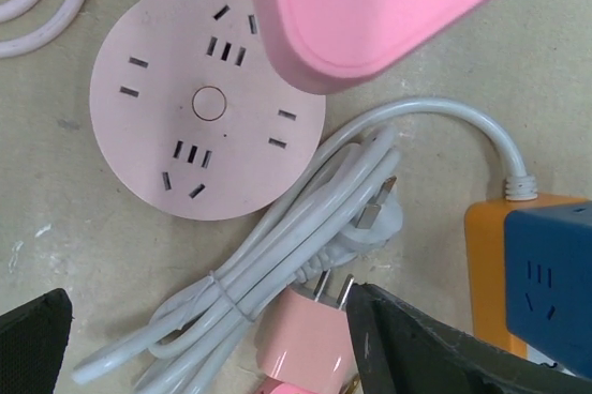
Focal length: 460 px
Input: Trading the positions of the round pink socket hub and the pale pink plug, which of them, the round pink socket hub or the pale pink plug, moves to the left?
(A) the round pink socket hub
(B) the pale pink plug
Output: B
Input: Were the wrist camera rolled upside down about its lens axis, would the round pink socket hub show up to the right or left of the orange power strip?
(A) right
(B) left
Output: A
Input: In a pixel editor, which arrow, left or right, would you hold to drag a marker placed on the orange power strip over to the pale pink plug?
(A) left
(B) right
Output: A
